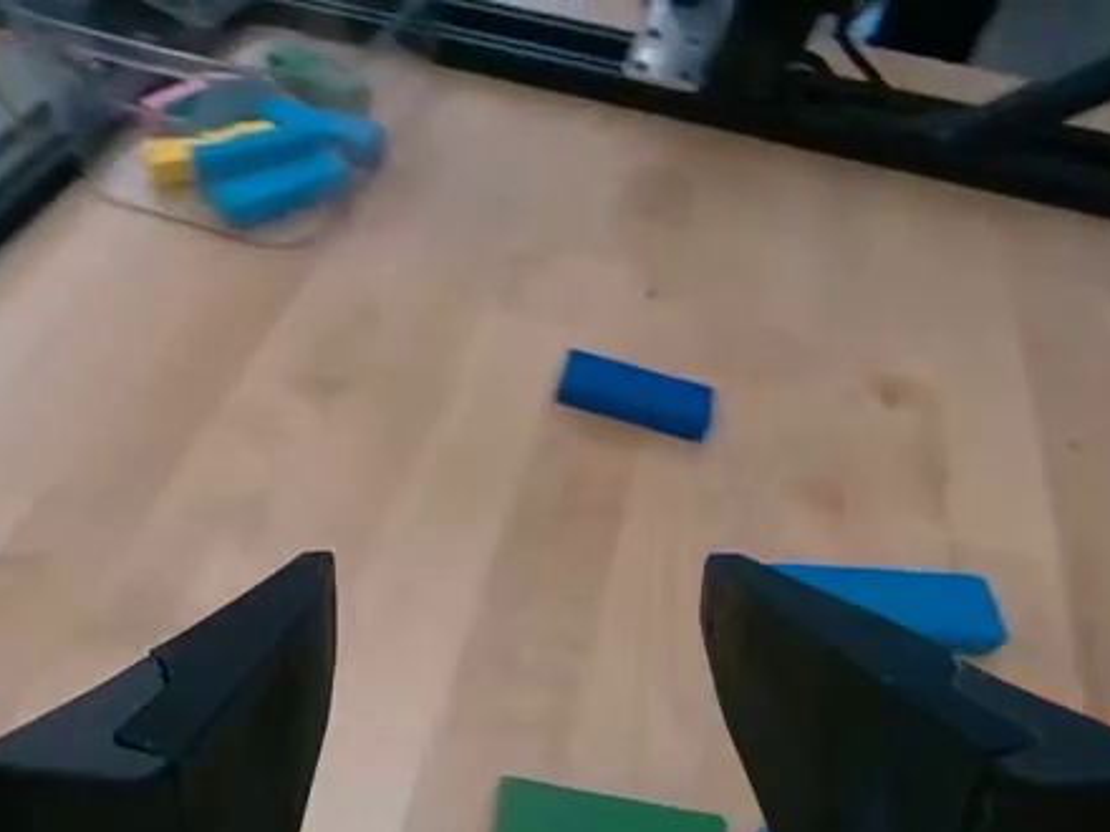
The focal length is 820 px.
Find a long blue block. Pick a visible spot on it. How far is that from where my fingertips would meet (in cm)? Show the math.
Where the fingertips would meet: at (518, 604), depth ≈ 11.0 cm
Long blue block: at (253, 200), depth ≈ 44.5 cm
Ahead = object depth - fingertip depth = 44.5 - 11.0 = 33.5 cm
Right of the fingertips ≈ -11.3 cm
Down from the fingertips ≈ -16.1 cm
Distance = sqrt(ahead^2 + right^2 + down^2) = sqrt(33.5^2 + (-11.3)^2 + (-16.1)^2) = 38.8 cm
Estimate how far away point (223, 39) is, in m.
0.574
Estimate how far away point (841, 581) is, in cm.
32.3
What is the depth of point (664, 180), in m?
0.512
